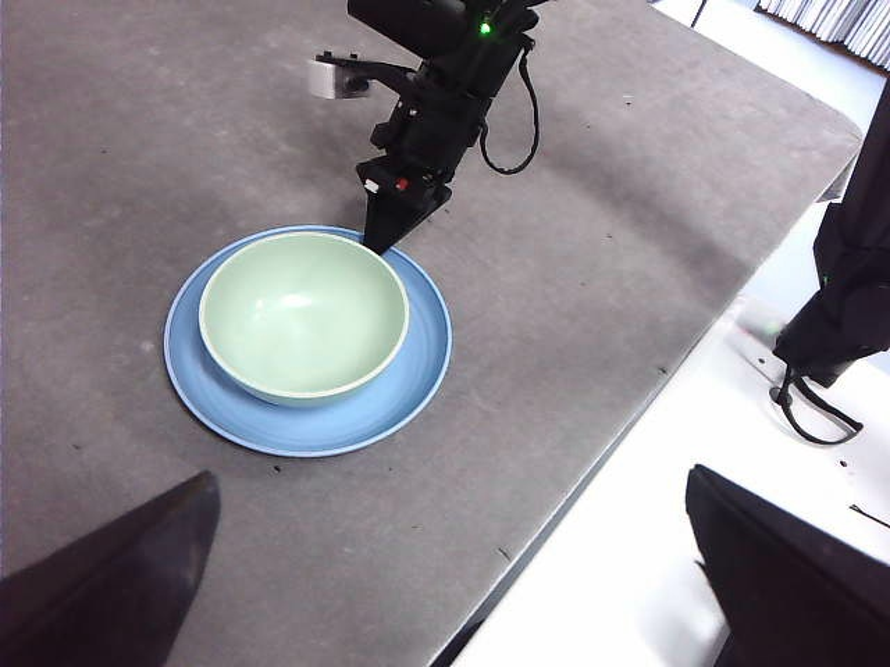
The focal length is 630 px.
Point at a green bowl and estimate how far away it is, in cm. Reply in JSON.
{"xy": [303, 311], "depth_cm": 49.8}
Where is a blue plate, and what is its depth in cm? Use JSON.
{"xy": [338, 427], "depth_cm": 44.2}
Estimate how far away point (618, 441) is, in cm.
49.1
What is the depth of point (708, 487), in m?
0.111
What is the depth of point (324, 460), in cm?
42.9
